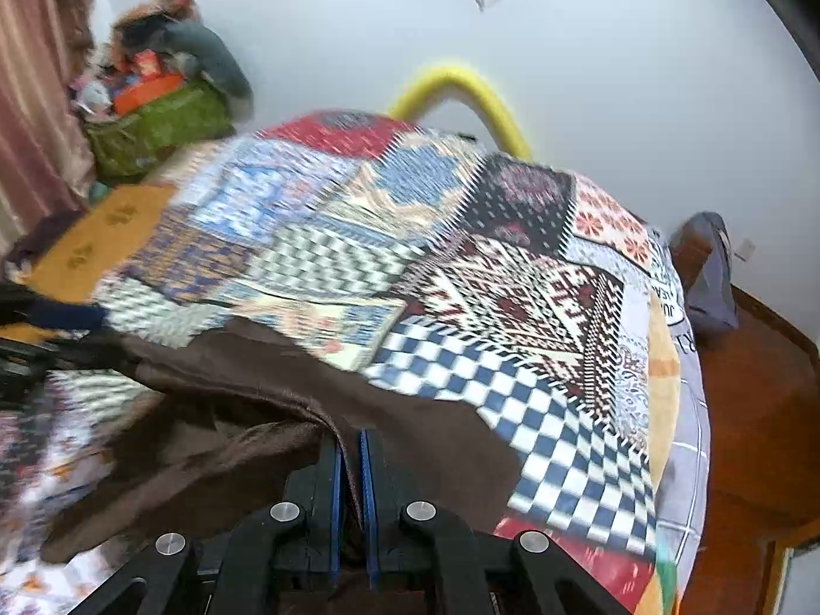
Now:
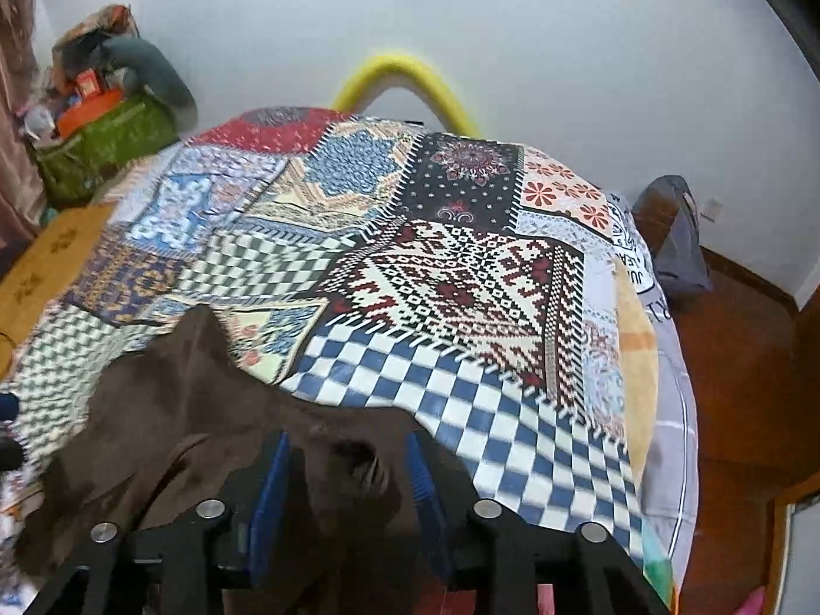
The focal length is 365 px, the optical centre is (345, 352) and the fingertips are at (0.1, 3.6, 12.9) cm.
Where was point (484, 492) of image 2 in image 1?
[531, 481]
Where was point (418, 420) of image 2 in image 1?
[479, 414]
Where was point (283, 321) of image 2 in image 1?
[362, 316]
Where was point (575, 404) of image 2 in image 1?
[607, 416]
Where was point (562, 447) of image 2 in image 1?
[596, 450]
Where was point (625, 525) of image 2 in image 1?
[643, 521]
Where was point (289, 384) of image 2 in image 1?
[368, 372]
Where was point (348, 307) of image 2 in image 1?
[422, 310]
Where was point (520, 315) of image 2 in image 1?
[566, 333]
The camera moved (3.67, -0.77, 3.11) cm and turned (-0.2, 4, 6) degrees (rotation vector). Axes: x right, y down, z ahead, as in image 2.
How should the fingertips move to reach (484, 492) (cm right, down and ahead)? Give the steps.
Same point in image 1: (531, 481)
Lens distortion: too large to triangulate
Estimated depth ≈ 17.9 cm
Right of the camera ≈ 7.6 cm
Down from the camera ≈ 7.6 cm
Offset = (right, down, depth) - fingertips = (7.6, 7.6, 17.9) - (0.1, 3.6, 12.9) = (7.5, 4.0, 5.0) cm
Would closing now pinch that exact spot? no
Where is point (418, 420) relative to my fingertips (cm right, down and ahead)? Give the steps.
Same point in image 1: (479, 414)
Lens distortion: too large to triangulate
Estimated depth ≈ 19.4 cm
Right of the camera = (x - centre x) · depth / focal length = (418 - 345) · 19.4 / 365 = 3.9 cm
Down from the camera = (y - centre y) · depth / focal length = (420 - 352) · 19.4 / 365 = 3.6 cm
Offset = (right, down, depth) - fingertips = (3.9, 3.6, 19.4) - (0.1, 3.6, 12.9) = (3.8, 0.0, 6.5) cm
Would closing now pinch that exact spot? no
